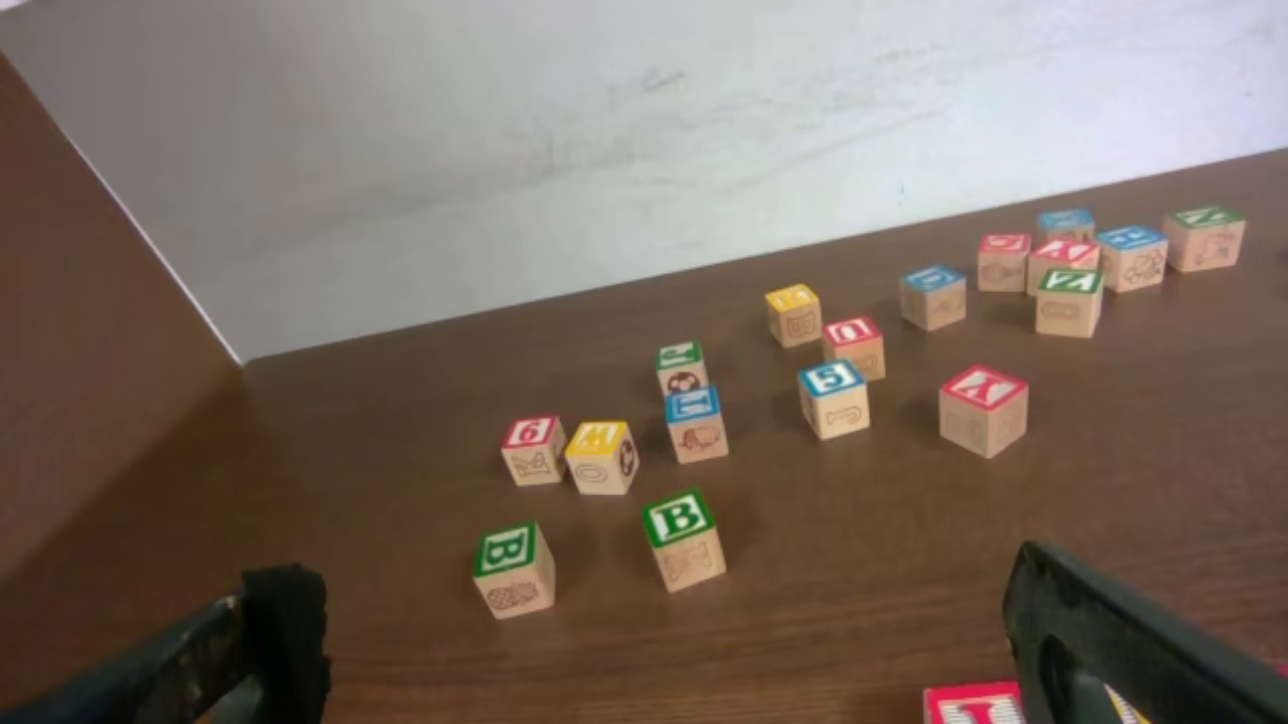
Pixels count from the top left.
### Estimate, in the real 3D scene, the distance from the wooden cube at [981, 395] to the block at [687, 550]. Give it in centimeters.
16.6

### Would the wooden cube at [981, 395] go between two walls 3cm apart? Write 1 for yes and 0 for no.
0

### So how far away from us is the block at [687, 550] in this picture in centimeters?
29.7

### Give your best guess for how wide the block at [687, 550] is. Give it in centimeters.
2.9

